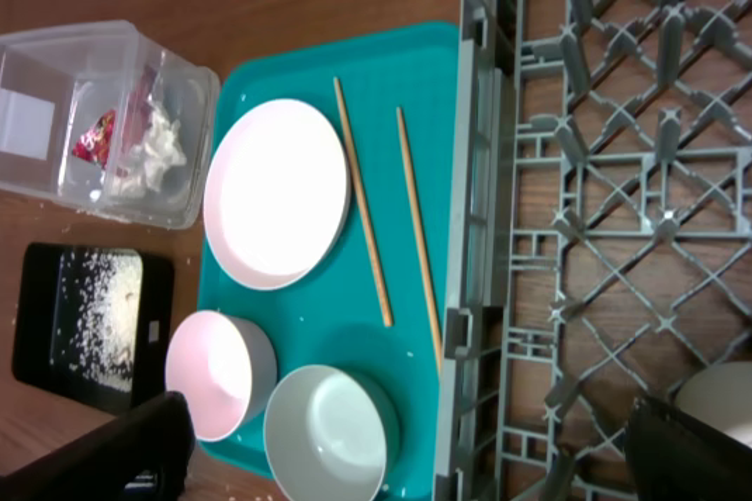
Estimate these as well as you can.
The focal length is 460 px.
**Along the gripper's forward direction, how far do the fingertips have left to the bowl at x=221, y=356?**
30.2cm

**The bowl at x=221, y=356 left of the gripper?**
Yes

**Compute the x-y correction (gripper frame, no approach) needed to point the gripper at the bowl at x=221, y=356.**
Left 19.0cm, then down 21.7cm

